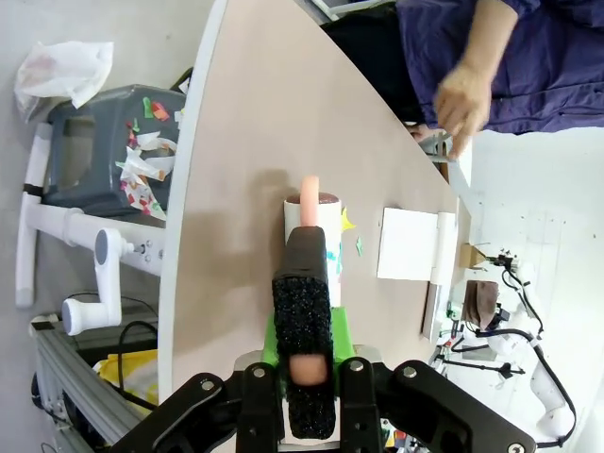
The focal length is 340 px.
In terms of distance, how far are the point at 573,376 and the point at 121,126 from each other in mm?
4686

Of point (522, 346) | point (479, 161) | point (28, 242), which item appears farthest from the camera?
point (479, 161)

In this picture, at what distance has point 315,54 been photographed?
0.279 metres

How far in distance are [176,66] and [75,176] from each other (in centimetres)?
53.8

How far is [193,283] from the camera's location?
19.8 cm

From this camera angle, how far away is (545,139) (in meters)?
3.414

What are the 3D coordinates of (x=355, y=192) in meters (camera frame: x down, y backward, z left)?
(-0.058, -0.383, -0.053)

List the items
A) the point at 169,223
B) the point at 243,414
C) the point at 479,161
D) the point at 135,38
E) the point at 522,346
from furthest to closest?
the point at 479,161
the point at 522,346
the point at 135,38
the point at 169,223
the point at 243,414

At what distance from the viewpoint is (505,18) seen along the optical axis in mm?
423

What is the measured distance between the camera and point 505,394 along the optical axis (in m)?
3.460

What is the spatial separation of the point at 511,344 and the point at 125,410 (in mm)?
1265

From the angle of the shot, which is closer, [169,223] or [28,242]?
[169,223]

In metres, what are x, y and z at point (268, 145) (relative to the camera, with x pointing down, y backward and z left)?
(-0.072, -0.243, 0.029)

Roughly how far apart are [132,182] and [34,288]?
0.519m

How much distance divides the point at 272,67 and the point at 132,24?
103.5cm

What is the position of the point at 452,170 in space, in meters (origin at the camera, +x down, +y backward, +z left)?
(-0.948, -4.073, -1.861)

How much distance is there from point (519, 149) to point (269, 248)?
443.9 cm

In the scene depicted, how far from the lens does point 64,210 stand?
496 mm

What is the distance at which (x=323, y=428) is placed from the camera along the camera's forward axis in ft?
0.386

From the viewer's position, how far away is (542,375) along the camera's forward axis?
0.970 meters

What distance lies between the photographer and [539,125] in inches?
26.22

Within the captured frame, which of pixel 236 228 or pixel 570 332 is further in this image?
pixel 570 332

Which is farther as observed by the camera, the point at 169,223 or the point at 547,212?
the point at 547,212
